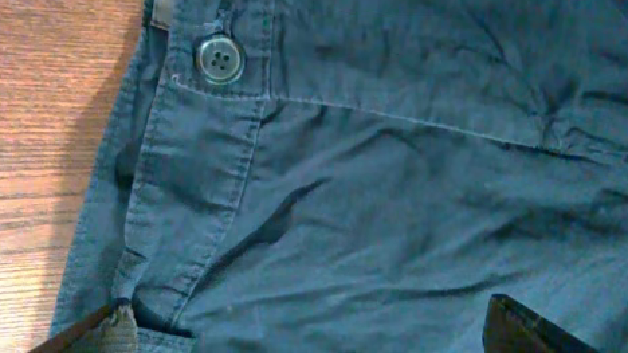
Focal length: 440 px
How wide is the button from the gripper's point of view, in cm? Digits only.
2
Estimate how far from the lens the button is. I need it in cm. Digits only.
17
